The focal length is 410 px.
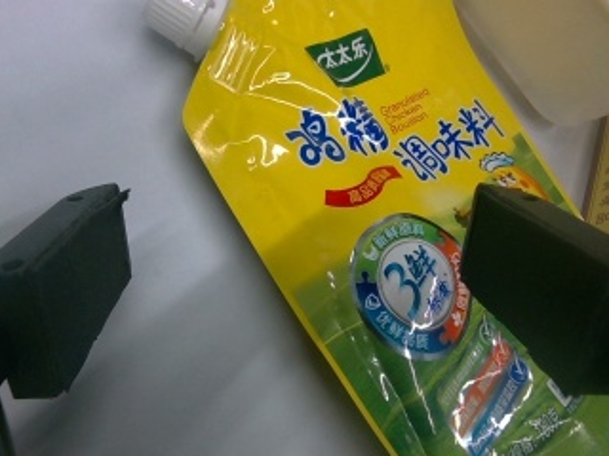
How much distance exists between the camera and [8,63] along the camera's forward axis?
10.5 cm

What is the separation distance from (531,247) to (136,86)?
11.2 centimetres

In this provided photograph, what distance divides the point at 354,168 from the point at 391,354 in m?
0.058

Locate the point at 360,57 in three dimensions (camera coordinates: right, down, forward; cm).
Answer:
(2.1, -6.4, 15.7)

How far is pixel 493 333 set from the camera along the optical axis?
13.3 centimetres

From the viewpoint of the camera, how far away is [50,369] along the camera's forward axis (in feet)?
0.205

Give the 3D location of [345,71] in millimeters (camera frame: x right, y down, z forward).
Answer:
(14, -57, 151)

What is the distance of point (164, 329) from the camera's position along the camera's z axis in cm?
10.5

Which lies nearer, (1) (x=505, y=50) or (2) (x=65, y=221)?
(2) (x=65, y=221)

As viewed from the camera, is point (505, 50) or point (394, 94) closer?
point (394, 94)

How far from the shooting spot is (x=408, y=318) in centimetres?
12.0

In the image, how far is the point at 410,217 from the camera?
133 millimetres

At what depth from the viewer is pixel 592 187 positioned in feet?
0.738

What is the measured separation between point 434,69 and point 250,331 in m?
0.135

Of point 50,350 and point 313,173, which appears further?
point 313,173

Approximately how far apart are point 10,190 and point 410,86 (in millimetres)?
143

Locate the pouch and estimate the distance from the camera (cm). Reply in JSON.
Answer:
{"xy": [360, 190], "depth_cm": 13.1}

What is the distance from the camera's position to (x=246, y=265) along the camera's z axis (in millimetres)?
121
